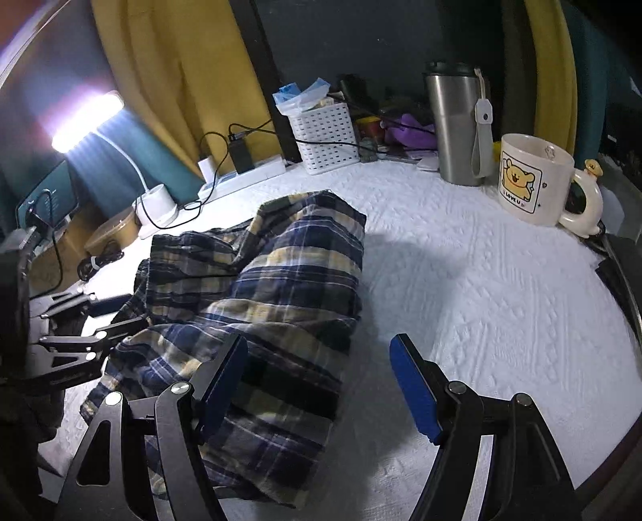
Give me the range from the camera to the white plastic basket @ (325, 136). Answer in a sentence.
Relative to the camera, the white plastic basket @ (325, 136) sits at a depth of 0.354m.

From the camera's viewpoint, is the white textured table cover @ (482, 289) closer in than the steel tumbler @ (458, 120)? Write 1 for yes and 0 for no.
1

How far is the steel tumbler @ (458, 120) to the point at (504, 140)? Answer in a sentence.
A straight line from the steel tumbler @ (458, 120) to the point at (504, 140) would be 0.061m long.

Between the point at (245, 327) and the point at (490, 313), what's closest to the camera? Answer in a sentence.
In this photo, of the point at (245, 327) and the point at (490, 313), the one closer to the camera is the point at (245, 327).

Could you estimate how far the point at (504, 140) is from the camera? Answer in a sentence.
Measured from the camera, the point at (504, 140) is 0.194m away.

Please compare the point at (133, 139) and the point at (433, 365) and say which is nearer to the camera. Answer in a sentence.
Weighing the point at (133, 139) against the point at (433, 365) for camera distance, the nearer is the point at (433, 365).

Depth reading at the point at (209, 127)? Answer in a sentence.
Measured from the camera, the point at (209, 127) is 0.390m away.

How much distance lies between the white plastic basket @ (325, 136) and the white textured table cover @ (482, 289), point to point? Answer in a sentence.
The white plastic basket @ (325, 136) and the white textured table cover @ (482, 289) sit about 0.320m from each other.

